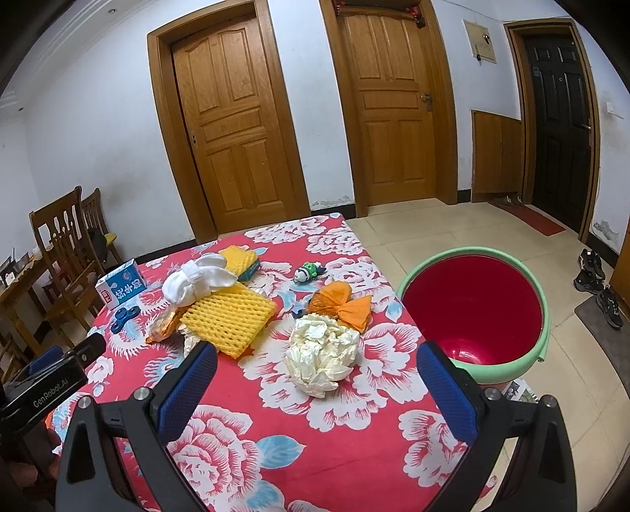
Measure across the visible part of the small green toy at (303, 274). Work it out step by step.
Physical span ≈ 4.7 cm
Edges: (293, 282), (320, 263)
Apparent span = √((320 - 293)² + (282 - 263)²) = 33 px
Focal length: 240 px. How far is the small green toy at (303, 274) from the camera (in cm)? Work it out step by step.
Distance = focal length × physical span / apparent span = 240 × 4.7 / 33 = 34.2 cm
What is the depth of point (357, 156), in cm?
164.5
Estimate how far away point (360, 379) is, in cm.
19.9
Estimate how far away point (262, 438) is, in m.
0.164
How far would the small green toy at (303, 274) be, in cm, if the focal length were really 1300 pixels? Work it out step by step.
Distance = focal length × physical span / apparent span = 1300 × 4.7 / 33 = 185.2 cm
